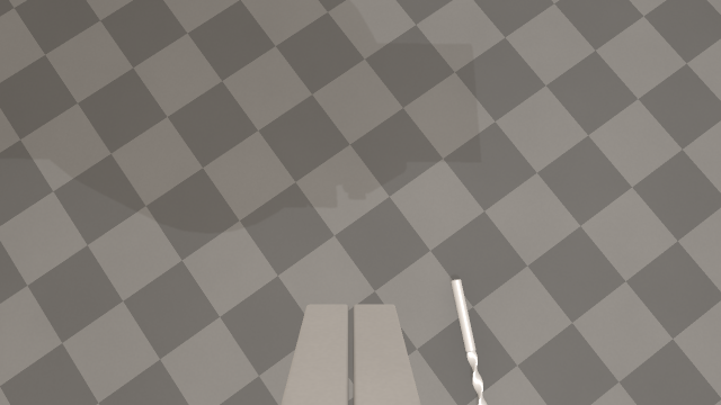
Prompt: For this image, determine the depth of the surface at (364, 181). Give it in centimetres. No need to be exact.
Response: 22 cm

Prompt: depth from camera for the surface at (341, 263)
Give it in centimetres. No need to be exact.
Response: 21 cm

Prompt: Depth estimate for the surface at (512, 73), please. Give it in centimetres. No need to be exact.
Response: 23 cm

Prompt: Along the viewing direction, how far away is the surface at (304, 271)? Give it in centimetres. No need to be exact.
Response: 21 cm

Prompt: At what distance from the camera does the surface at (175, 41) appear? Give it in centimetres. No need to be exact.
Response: 23 cm

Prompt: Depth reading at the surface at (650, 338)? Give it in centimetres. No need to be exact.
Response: 20 cm

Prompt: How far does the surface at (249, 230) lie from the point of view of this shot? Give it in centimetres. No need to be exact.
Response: 21 cm

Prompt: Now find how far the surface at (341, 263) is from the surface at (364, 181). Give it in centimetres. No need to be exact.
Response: 3 cm

